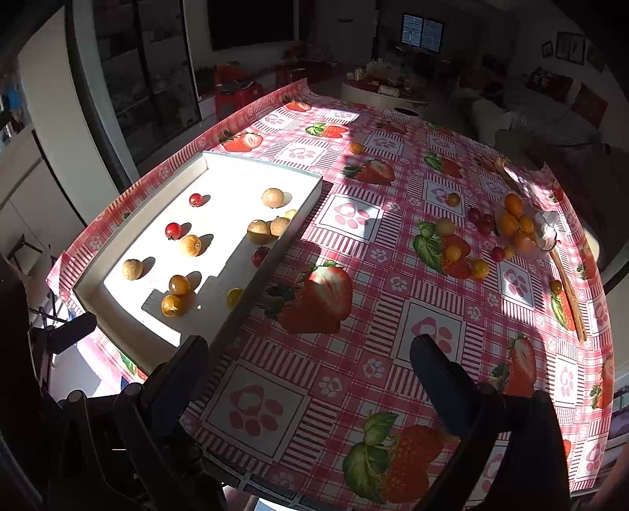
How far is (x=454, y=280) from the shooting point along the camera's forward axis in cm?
24.4

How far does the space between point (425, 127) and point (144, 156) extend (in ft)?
6.154

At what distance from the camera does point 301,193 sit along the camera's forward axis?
0.318 meters

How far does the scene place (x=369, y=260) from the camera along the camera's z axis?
26.0 centimetres

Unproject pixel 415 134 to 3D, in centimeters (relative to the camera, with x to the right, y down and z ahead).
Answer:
(25.5, -31.9, 47.2)

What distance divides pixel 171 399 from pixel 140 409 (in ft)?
0.045

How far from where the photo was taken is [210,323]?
0.211 metres

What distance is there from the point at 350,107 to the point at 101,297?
69.3 centimetres

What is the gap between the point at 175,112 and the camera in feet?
4.838

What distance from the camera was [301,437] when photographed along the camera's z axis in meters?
0.159

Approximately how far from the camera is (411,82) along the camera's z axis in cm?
143.6

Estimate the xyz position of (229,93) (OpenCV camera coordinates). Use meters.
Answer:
(-0.670, -1.491, 1.591)

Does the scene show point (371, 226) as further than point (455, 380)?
Yes

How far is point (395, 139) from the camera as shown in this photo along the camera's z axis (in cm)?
44.1

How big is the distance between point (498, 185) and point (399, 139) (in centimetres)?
24.4

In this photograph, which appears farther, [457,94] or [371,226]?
[457,94]

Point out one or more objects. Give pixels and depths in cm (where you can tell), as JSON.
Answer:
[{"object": "wooden stick", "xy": [568, 291]}, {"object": "shallow white tray", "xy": [303, 206], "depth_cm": 26.4}, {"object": "glass bowl", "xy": [527, 230]}, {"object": "lone orange fruit", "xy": [356, 147], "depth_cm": 38.4}, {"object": "round table", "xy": [367, 96], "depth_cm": 139.7}]

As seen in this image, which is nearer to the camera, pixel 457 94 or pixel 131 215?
pixel 131 215
